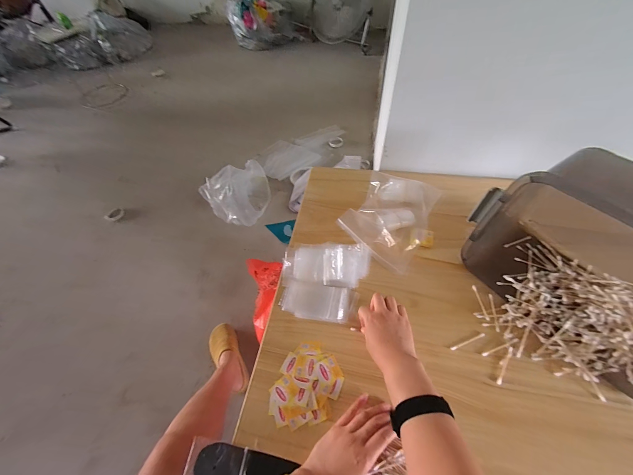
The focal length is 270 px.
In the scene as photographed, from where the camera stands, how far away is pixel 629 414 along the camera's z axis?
421 millimetres

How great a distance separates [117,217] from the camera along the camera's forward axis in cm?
145.4

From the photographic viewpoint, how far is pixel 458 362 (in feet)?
1.588

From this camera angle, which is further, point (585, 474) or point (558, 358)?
point (558, 358)

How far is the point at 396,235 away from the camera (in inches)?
24.73

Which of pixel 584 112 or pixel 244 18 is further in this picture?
pixel 244 18

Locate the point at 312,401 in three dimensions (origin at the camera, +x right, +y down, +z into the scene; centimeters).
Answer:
(-0.6, 28.4, 46.5)

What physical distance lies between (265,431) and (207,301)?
826 millimetres

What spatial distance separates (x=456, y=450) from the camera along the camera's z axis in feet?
0.870

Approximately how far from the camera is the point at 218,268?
4.008 feet

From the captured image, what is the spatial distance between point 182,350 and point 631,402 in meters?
1.244

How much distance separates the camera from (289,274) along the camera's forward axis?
1.925ft

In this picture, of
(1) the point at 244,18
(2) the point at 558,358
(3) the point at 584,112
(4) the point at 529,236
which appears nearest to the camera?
(2) the point at 558,358

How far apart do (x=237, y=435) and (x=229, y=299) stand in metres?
0.762

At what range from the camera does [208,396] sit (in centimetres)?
70.1

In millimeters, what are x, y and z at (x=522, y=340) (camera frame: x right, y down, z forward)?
(373, 185, 484)

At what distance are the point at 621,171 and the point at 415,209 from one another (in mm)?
328

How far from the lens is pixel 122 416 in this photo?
3.087ft

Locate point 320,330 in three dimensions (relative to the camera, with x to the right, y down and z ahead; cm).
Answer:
(0.7, 18.2, 52.6)

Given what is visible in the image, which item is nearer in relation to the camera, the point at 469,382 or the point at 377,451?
the point at 377,451

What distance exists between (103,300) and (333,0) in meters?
2.602

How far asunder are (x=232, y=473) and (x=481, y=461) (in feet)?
1.252

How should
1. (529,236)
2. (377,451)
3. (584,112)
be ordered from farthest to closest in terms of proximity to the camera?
(584,112), (529,236), (377,451)
